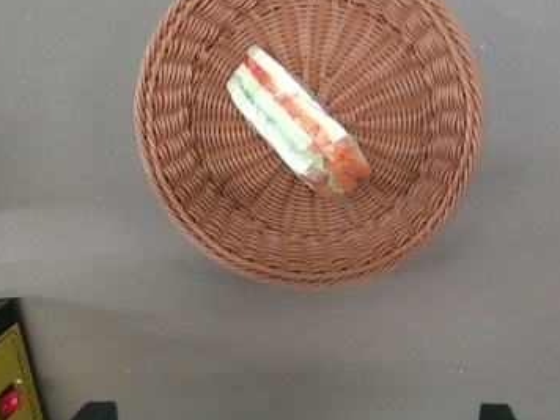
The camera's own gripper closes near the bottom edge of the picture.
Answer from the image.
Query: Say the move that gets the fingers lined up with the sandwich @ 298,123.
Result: 1.0 inches to the left / 2.8 inches up
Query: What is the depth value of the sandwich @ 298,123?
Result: 18.2 inches
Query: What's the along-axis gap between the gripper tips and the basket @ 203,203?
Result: 15.6 inches
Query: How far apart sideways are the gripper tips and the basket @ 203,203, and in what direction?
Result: 4.6 inches to the left
